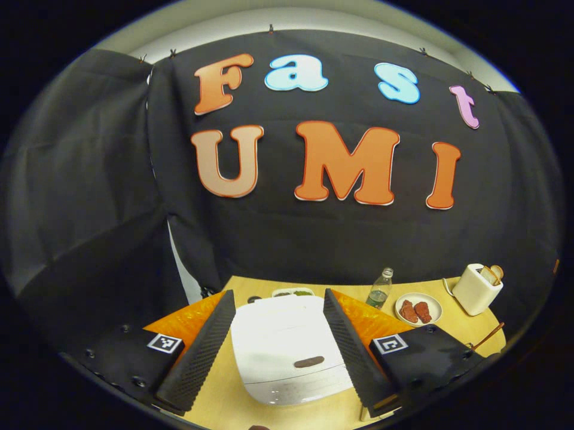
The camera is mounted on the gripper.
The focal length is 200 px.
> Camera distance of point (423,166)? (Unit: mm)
Approximately 554 mm.
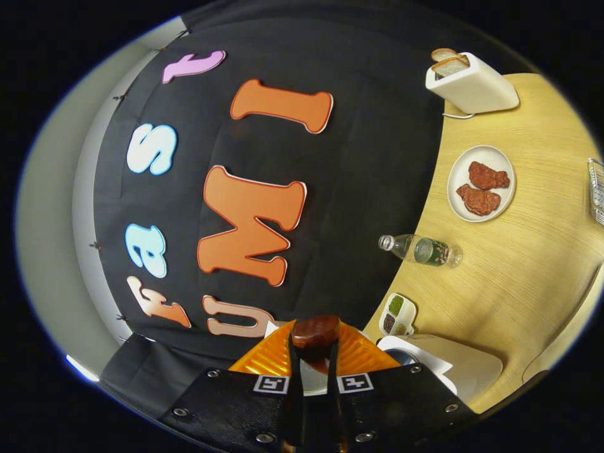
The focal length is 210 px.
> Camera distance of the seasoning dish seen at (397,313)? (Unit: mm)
Approximately 547 mm.
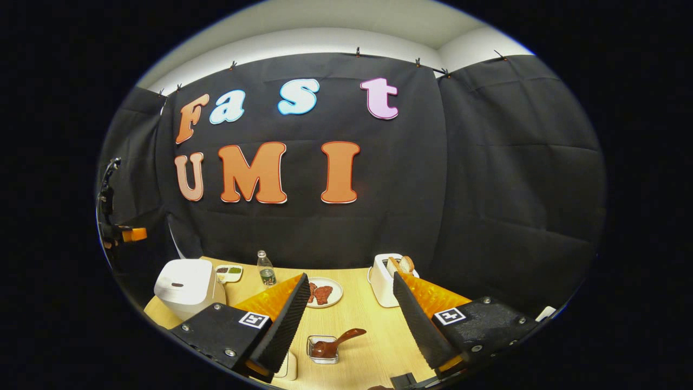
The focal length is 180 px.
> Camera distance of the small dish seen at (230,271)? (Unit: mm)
Approximately 660 mm.
